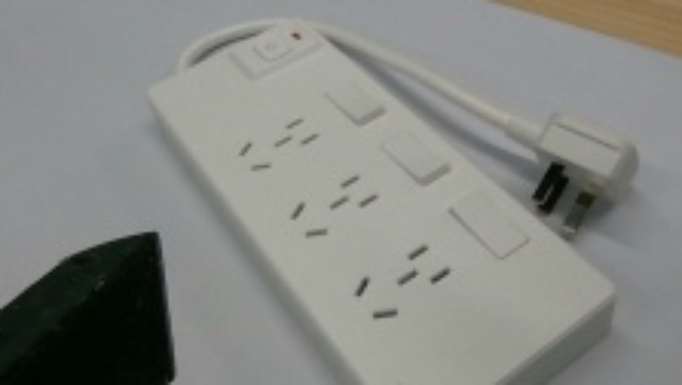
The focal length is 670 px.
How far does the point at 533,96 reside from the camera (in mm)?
311

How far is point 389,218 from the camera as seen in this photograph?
24.3cm

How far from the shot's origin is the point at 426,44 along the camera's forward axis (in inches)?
13.83

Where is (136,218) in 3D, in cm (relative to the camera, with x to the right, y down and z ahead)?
(-8.9, 1.2, 30.1)

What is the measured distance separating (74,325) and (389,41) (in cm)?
30.4

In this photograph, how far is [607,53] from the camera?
12.69 inches

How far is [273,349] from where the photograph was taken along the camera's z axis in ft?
0.80

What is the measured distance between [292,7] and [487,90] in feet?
0.45

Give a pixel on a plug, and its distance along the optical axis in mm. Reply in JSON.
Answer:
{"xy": [585, 163], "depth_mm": 237}

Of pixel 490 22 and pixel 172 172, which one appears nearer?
pixel 172 172

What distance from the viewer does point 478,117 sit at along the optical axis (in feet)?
0.93

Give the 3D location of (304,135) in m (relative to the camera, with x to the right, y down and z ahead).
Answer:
(-0.014, -0.023, 0.281)

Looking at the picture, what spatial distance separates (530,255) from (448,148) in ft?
0.20

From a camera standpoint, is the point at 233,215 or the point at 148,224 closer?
the point at 233,215

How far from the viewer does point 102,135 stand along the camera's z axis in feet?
1.13

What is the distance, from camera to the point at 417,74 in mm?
305

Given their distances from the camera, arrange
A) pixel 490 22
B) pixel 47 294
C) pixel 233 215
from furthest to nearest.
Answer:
pixel 490 22 > pixel 233 215 > pixel 47 294

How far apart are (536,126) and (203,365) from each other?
0.517ft
